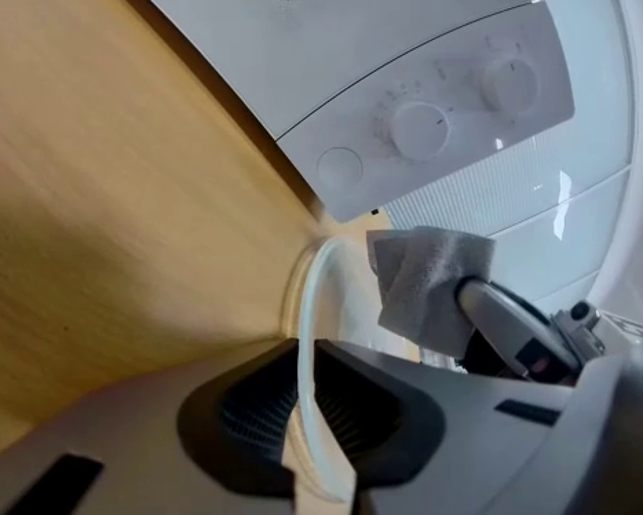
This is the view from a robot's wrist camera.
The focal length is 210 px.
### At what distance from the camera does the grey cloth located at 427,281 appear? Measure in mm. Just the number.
149

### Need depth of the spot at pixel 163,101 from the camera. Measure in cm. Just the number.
8.4

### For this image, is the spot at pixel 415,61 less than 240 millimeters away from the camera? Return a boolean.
True

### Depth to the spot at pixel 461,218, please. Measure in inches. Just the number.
38.2

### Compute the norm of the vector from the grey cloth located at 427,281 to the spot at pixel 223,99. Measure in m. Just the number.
0.216

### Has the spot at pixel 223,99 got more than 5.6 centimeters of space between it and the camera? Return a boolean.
True

